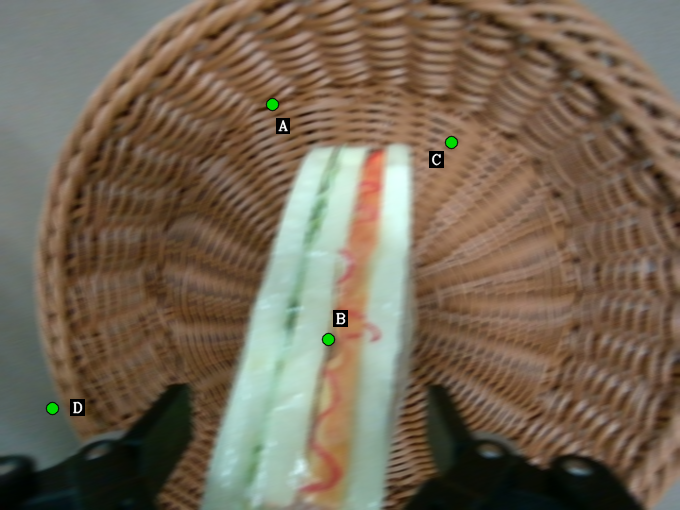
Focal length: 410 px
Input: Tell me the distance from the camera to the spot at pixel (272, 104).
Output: 0.197 m
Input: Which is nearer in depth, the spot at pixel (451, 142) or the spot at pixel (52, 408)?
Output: The spot at pixel (451, 142)
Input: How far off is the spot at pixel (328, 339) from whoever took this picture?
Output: 0.132 m
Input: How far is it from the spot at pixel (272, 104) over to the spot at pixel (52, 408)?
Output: 0.237 m
